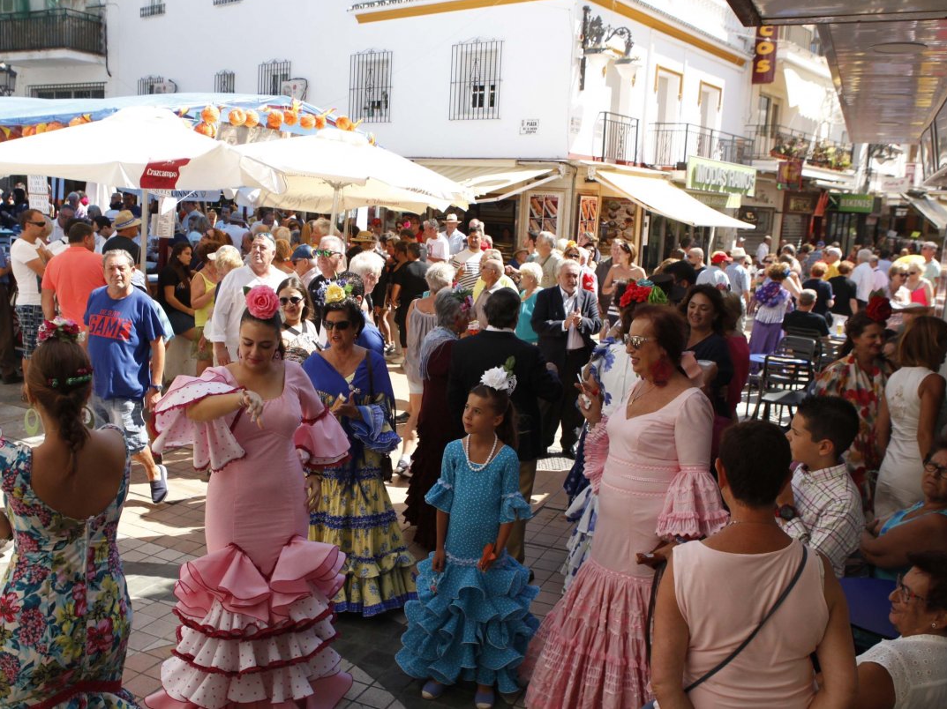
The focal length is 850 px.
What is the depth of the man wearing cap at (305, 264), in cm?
782.4
